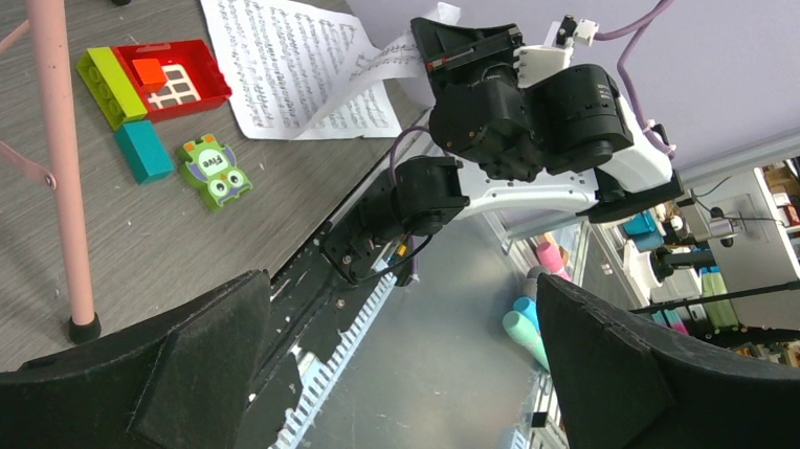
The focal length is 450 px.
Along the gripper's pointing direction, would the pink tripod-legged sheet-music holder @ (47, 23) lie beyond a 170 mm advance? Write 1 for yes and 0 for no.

0

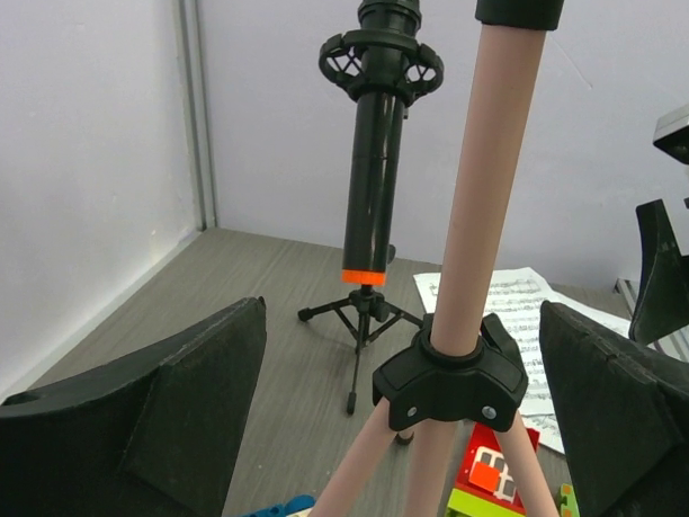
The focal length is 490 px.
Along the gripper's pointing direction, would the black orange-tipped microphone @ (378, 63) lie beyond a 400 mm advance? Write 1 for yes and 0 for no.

0

